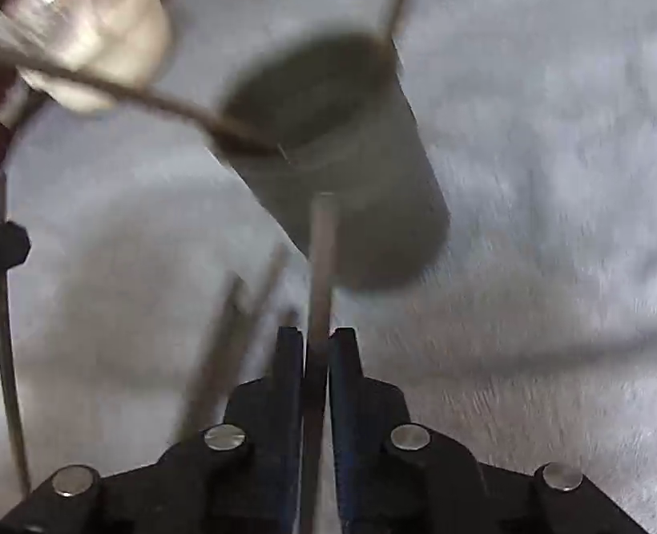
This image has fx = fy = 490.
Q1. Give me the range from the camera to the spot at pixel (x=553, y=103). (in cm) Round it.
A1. 25 centimetres

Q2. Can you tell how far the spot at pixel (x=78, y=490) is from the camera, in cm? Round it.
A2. 6 centimetres

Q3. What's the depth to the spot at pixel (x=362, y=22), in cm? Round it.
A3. 37 centimetres

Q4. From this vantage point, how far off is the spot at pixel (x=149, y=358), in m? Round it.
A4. 0.27 metres

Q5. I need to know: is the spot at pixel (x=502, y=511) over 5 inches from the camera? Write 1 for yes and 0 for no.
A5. 0

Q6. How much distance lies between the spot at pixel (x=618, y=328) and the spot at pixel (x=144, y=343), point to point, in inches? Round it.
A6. 10 inches

